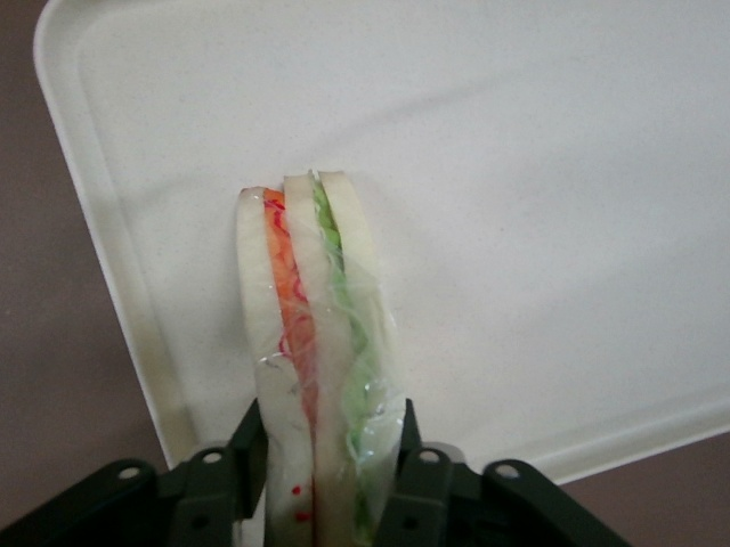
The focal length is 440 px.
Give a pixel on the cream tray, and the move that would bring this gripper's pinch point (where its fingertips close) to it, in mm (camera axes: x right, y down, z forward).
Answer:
(546, 228), offset (99, -77, 51)

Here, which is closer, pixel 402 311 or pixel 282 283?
pixel 282 283

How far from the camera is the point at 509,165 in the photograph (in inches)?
8.21

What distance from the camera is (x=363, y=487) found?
0.388 feet

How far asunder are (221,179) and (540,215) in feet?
0.488

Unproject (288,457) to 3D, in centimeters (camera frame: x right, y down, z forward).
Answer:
(-2.2, 4.9, 12.1)

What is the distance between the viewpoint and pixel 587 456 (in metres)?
0.228

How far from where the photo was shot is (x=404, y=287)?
0.208m

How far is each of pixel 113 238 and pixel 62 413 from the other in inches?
3.26

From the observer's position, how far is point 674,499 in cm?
23.9

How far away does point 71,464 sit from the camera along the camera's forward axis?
0.200 m

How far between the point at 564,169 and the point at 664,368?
11.8 centimetres

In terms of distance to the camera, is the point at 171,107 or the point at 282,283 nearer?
the point at 282,283

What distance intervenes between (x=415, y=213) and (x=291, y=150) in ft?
0.206

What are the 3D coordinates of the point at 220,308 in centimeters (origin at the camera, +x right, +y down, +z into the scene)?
(-6.6, 1.3, 19.9)

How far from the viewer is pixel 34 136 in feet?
0.606

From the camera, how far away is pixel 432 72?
0.656 ft

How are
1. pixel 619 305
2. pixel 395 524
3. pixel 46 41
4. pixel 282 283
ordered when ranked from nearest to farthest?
1. pixel 395 524
2. pixel 282 283
3. pixel 46 41
4. pixel 619 305

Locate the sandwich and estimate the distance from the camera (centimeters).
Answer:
(307,332), 12.9 centimeters
